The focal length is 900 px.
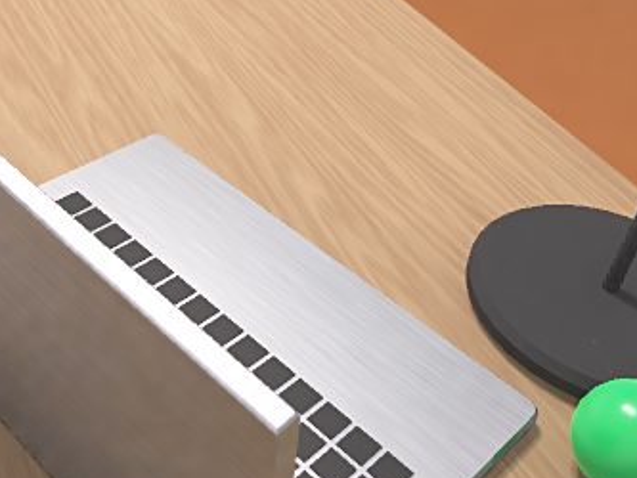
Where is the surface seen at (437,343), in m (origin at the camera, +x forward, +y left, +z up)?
(0.501, -0.063, -0.056)

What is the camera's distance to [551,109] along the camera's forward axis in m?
2.37

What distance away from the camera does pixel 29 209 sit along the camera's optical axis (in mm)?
260

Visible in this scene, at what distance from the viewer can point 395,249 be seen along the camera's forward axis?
57.2 cm

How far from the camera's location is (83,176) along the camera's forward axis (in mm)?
560

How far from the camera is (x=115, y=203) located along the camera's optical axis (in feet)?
1.79

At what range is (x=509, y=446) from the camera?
0.46 m

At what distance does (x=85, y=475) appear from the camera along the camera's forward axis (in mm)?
363

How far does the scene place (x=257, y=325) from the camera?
1.605 ft

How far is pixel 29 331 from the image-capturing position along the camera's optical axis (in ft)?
1.05

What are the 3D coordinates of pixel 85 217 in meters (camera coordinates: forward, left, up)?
(0.531, 0.140, 0.013)
